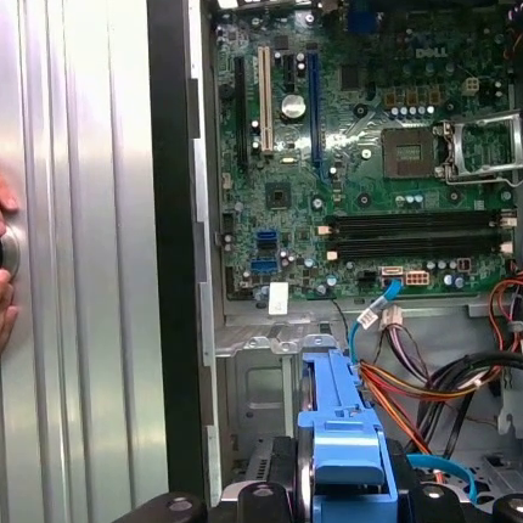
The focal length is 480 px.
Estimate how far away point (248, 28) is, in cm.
40.1
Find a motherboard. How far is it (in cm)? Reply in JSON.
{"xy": [342, 203], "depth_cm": 40.1}
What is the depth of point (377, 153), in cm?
40.1
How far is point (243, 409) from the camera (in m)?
0.420
